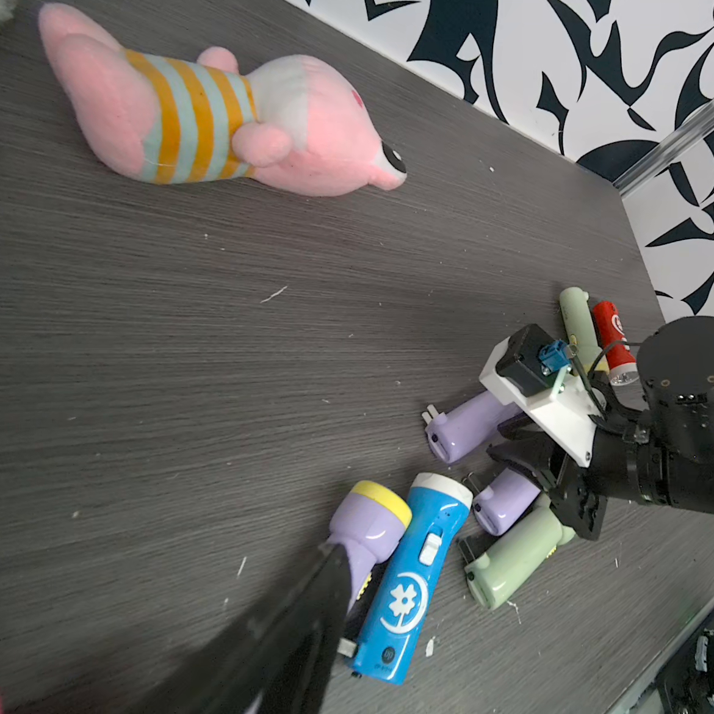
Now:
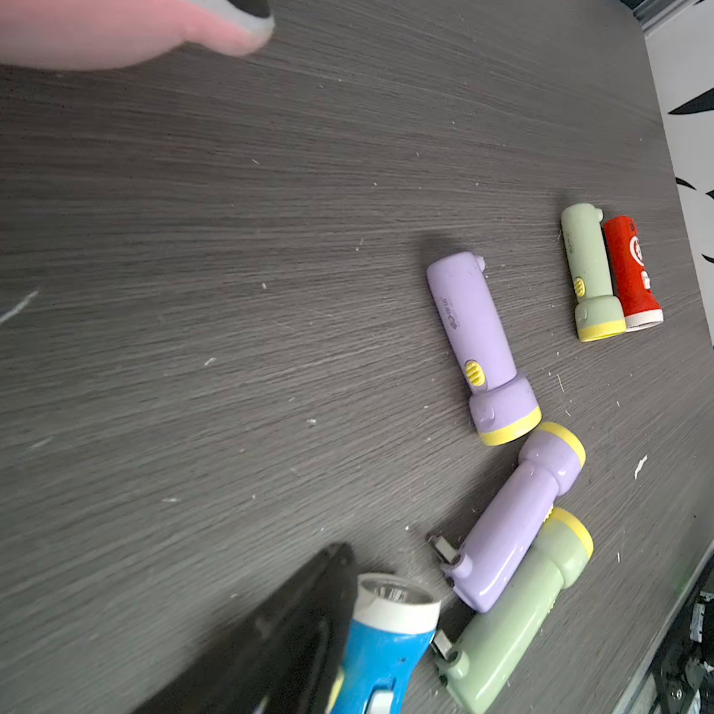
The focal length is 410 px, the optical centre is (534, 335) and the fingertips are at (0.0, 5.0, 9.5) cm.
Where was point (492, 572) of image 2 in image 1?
[507, 504]
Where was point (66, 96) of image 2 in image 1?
[308, 208]
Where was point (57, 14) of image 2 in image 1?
[332, 170]
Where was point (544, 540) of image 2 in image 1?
[546, 501]
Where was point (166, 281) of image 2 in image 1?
[336, 292]
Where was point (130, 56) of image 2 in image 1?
[344, 189]
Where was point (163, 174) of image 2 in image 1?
[341, 244]
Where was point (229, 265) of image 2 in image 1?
[364, 290]
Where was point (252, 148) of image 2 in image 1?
[380, 237]
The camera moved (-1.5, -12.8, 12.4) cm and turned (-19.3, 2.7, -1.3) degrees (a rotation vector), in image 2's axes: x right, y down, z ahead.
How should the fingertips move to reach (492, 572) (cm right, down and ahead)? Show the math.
Same point in image 1: (507, 504)
Lens distortion: small
Corrected for the turn = (507, 504) rotated by (19.3, -2.7, 1.3) degrees = (488, 357)
Parallax in y = 357 − 572 = -215 px
Pixels from centre = 357 − 335 = 22 px
Depth = (focal length × move down − pixels from centre × move ahead) / parallax = (410 × (-12.8) − 22 × 12.4) / (-215) = (-5248 − 272.8) / (-215) = -5520.8 / (-215) = 25.7 cm
Right of the camera ≈ -2.6 cm
Down from the camera ≈ 14.0 cm
Offset = (right, down, depth) − fingertips = (-2.6, 14.0, 25.7) − (0.0, 5.0, 9.5) = (-2.6, 9.0, 16.2) cm
Is that point where the fingertips would close? no
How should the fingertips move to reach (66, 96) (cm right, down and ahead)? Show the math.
Same point in image 1: (308, 208)
Lens distortion: small
Corrected for the turn = (308, 208) rotated by (19.3, -2.7, 1.3) degrees = (240, 17)
Parallax in x = 240 − 66 = 174 px
Pixels from centre = 240 − 534 = -294 px
Depth = (focal length × move right − pixels from centre × move ahead) / parallax = (410 × (-1.5) − (-294) × 12.4) / 174 = (-615 − (-3645.6)) / 174 = 3030.6 / 174 = 17.4 cm
Right of the camera ≈ -19.9 cm
Down from the camera ≈ -9.4 cm
Offset = (right, down, depth) − fingertips = (-19.9, -9.4, 17.4) − (0.0, 5.0, 9.5) = (-19.9, -14.4, 7.9) cm
Is that point where the fingertips would close? no
